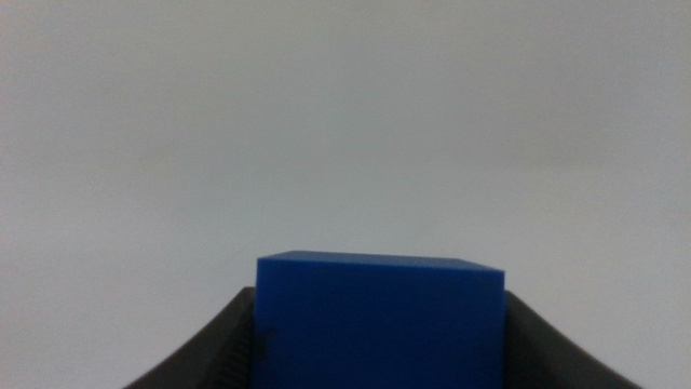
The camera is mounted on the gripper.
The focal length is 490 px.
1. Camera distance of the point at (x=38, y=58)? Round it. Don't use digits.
eleven inches
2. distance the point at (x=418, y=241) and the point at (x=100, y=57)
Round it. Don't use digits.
eight inches
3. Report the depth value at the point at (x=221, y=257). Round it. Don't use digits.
ten inches
